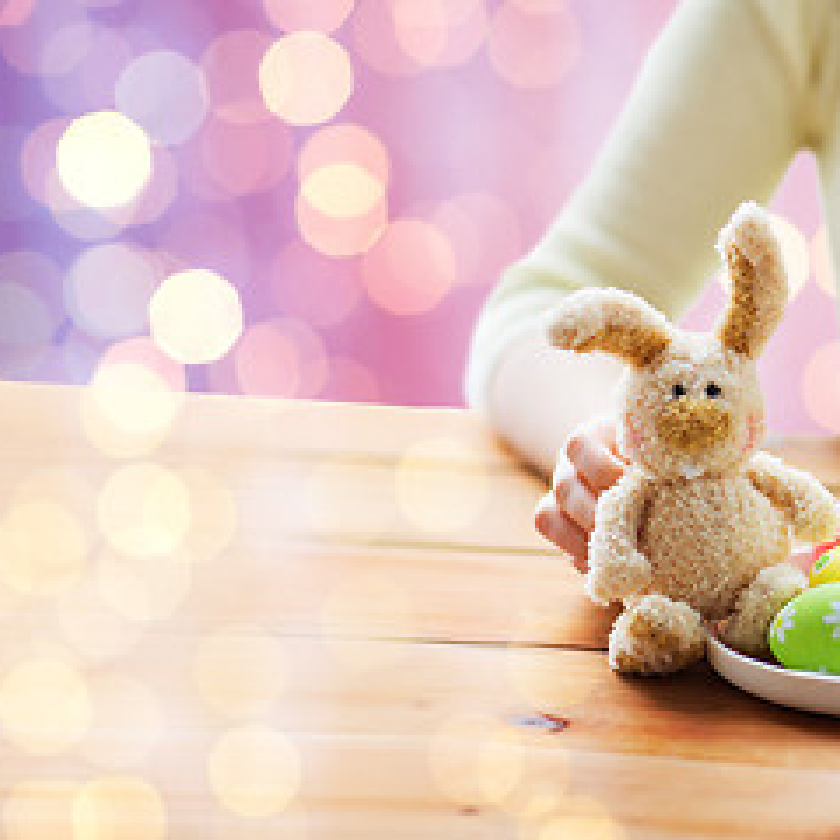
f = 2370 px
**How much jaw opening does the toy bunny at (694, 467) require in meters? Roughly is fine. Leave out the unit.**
0.09

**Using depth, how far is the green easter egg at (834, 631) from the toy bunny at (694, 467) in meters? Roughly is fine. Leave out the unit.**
0.10

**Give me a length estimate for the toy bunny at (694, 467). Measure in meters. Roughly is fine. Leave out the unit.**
0.21

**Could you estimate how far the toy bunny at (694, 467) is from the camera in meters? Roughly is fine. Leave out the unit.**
1.07

